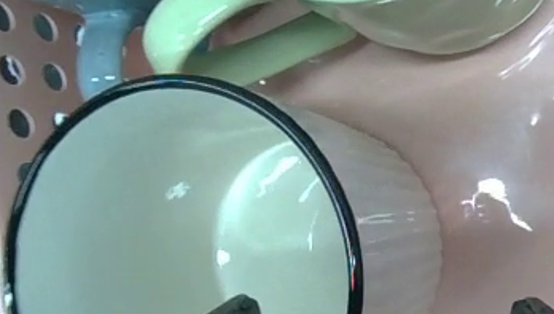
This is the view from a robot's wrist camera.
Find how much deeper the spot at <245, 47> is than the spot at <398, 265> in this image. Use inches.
1.8
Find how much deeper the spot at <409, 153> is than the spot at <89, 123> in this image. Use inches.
2.5
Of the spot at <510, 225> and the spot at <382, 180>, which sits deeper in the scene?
spot at <510, 225>
